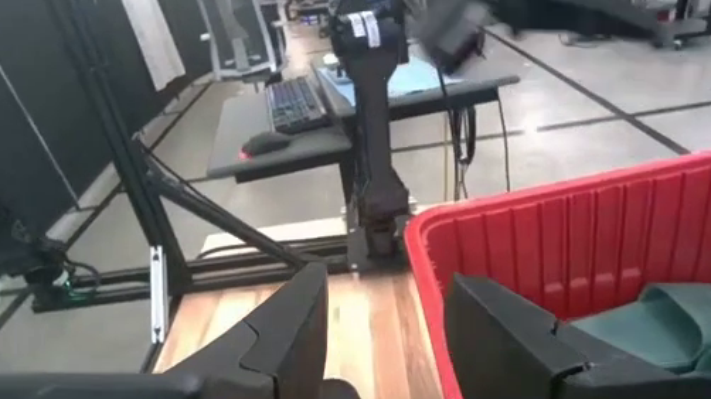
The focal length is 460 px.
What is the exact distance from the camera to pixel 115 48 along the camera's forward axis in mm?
3699

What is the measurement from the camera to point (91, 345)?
6.240 ft

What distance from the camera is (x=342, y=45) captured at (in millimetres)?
547

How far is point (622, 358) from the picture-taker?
63 mm

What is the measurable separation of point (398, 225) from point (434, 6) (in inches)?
21.74

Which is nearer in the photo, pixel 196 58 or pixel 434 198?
pixel 434 198

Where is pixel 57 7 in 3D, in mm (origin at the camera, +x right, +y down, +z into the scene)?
(-375, -241, 559)

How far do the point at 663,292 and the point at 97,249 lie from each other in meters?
2.779

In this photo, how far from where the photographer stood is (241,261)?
2.726 feet

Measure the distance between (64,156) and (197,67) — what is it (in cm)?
226.4

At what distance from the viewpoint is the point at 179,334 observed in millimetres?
713

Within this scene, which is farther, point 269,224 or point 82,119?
point 82,119

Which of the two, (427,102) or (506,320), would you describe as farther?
(427,102)

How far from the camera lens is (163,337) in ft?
2.320

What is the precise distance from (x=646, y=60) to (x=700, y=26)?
0.691 metres

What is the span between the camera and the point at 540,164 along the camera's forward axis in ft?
8.975

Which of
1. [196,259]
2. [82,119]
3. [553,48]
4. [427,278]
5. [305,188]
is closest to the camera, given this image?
[427,278]

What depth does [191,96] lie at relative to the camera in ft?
15.529

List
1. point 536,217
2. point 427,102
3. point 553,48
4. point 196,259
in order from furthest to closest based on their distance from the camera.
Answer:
1. point 553,48
2. point 427,102
3. point 196,259
4. point 536,217

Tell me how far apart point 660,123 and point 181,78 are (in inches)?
167.86

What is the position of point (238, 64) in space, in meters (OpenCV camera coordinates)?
(-0.889, -1.026, 3.451)

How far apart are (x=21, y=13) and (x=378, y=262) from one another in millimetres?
3217

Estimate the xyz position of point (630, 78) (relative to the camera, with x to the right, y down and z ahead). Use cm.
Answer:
(219.0, -96.4, 369.6)
